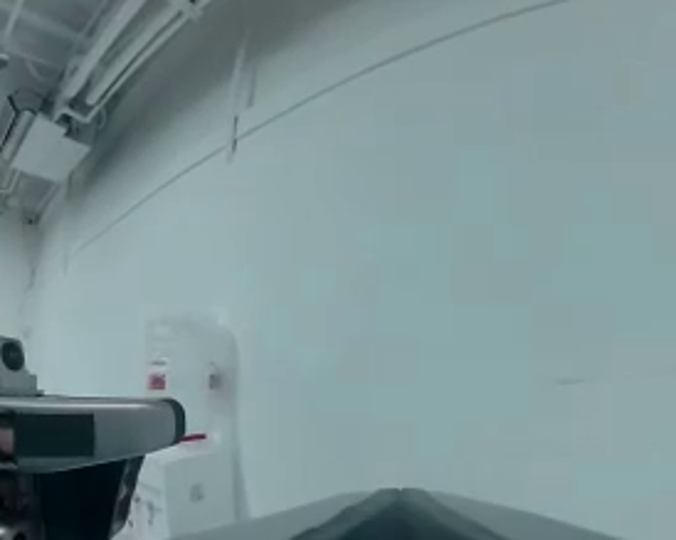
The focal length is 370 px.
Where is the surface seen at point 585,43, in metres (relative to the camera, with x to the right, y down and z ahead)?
(0.648, -0.647, 0.804)

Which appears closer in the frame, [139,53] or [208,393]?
[208,393]

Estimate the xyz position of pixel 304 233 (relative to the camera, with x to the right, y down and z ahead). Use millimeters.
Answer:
(-114, -126, 1284)

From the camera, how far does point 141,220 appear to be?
7.275 ft

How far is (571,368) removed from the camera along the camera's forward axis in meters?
0.688

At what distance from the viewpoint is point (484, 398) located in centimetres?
79.6

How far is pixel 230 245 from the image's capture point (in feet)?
5.071

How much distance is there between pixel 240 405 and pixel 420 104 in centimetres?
120.4

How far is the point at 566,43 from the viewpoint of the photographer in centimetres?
84.0

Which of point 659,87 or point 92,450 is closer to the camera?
point 92,450

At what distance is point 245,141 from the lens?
65.21 inches

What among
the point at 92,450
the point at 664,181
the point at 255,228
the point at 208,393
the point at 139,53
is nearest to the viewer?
the point at 92,450

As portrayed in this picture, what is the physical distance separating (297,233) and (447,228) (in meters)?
0.556

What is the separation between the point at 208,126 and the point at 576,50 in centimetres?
172.9

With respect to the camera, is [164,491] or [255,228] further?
[255,228]

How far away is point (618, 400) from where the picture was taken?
1.998 feet

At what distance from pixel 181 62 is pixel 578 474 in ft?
10.322

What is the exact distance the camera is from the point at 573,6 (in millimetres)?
844

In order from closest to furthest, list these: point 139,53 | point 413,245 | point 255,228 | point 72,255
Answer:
point 413,245
point 255,228
point 139,53
point 72,255

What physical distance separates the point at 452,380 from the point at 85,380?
270.6cm

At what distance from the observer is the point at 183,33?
7.955 ft

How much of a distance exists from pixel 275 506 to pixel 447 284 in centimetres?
93.7

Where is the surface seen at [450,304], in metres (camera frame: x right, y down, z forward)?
(0.280, 0.086, 0.903)
